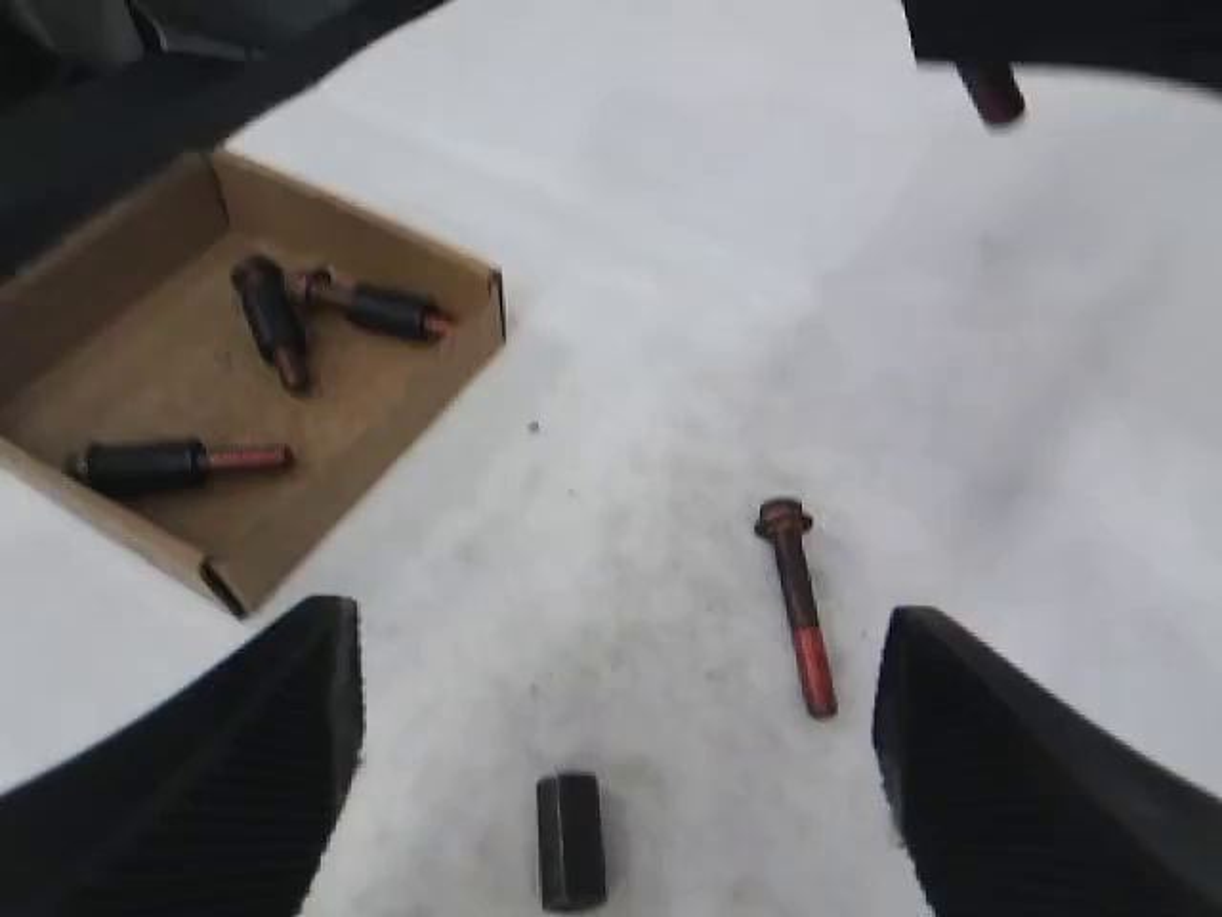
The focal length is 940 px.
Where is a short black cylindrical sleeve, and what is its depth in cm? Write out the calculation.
Pixel: (569, 866)
Opposite edges: (539, 843), (604, 841)
Span in pixels = √((604 − 539)² + (843 − 841)²) = 65 px
Real span ≈ 1.8 cm
Distance from the camera = focal length × real span / span in pixels = 940 × 1.8 / 65 = 26.0 cm
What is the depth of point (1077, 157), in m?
0.450
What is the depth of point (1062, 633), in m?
0.304
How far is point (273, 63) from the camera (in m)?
0.508
